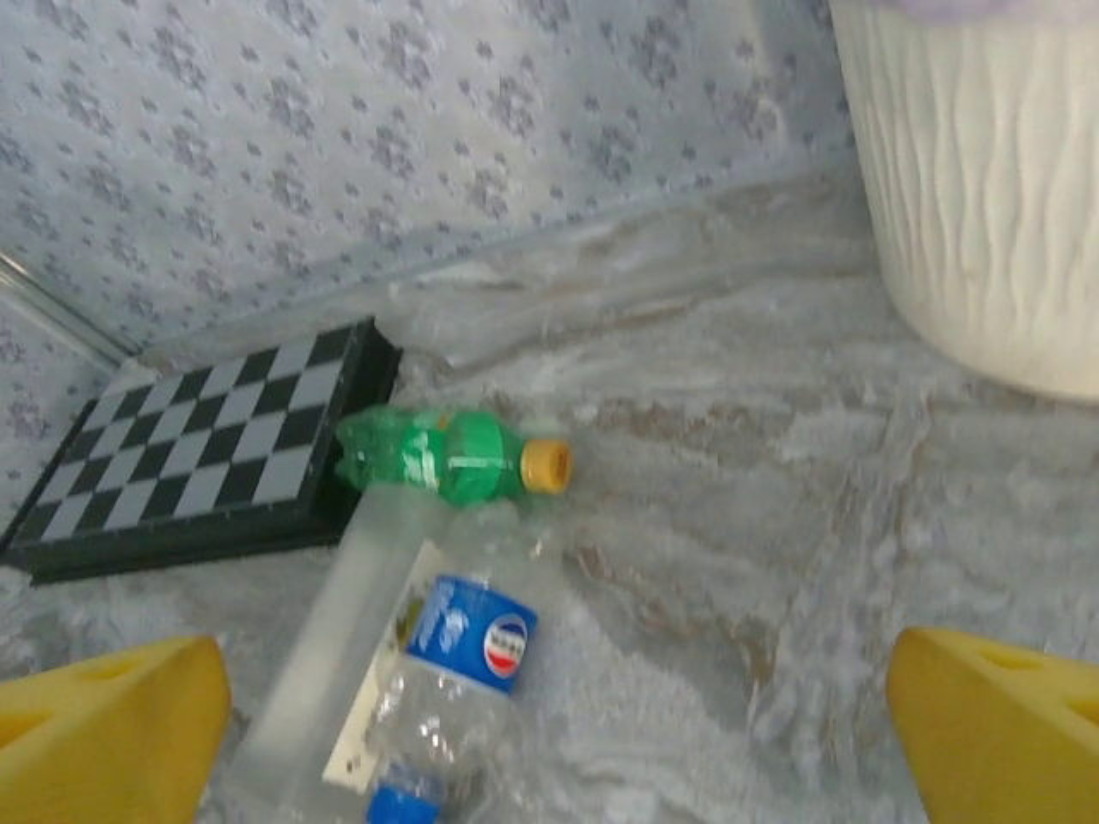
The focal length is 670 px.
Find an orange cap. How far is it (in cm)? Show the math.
Location: (546, 459)
Edge pixels: (546, 440), (546, 491)
Size in pixels = 491 − 440 = 51 px
Physical size ≈ 2.9 cm
Depth = focal length × physical size ÷ size in pixels = 670 × 2.9 ÷ 51 = 38.1 cm
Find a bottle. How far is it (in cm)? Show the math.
Location: (464, 455)
Edge pixels: (451, 501), (456, 412)
Size in pixels = √((456 − 451)² + (501 − 412)²) = 89 px
Physical size ≈ 5.2 cm
Depth = focal length × physical size ÷ size in pixels = 670 × 5.2 ÷ 89 = 39.1 cm
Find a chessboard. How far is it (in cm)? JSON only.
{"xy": [203, 464], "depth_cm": 51.2}
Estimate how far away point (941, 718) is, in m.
0.083
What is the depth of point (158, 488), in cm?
51.9
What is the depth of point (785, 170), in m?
0.494
